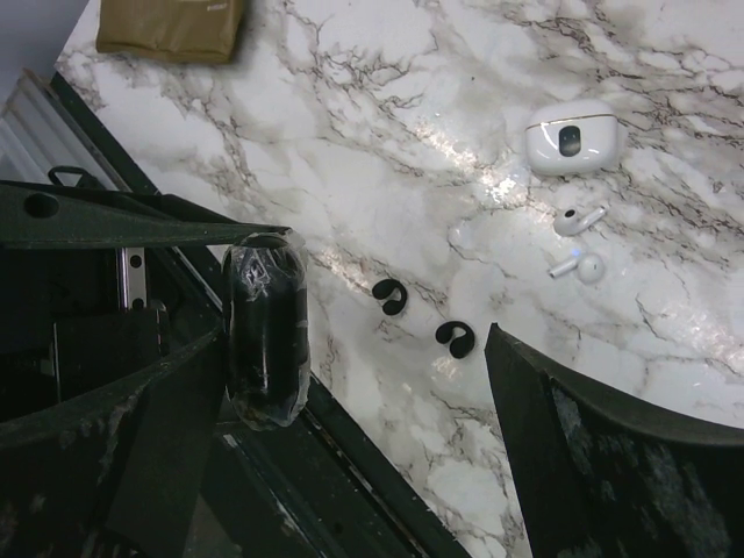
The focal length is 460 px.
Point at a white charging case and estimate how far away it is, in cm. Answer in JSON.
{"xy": [572, 136], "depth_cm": 27.5}
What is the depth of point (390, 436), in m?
0.335
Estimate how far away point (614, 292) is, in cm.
28.2
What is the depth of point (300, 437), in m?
0.367
